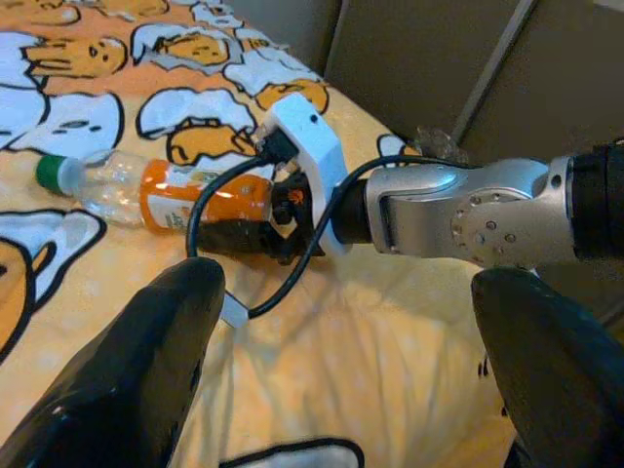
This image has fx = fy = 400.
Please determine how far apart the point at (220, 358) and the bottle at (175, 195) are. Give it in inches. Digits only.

4.9

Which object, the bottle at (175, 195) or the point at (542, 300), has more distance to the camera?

bottle at (175, 195)

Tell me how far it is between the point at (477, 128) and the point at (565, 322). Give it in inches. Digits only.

43.9

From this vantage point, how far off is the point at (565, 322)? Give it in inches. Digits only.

2.8

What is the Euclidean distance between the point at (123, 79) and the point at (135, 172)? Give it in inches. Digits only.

8.7

